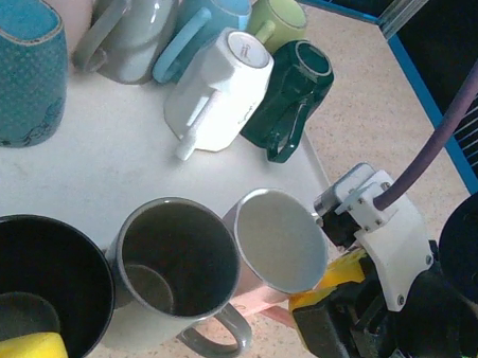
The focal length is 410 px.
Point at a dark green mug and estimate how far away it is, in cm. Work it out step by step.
Pixel: (290, 96)
Edges: (258, 147), (315, 47)
Span in pixels = √((315 - 258)² + (147 - 47)²) = 115 px
Actual span ≈ 12.6 cm
Depth = focal length · actual span / span in pixels = 410 · 12.6 / 115 = 44.9 cm
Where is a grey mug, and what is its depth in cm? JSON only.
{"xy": [170, 271], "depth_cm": 33.9}
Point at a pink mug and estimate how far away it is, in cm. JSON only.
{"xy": [280, 237], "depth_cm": 33.8}
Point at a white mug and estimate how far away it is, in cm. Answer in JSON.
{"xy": [222, 91], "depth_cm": 37.8}
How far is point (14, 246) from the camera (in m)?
0.241
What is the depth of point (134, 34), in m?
0.380
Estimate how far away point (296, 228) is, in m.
0.334
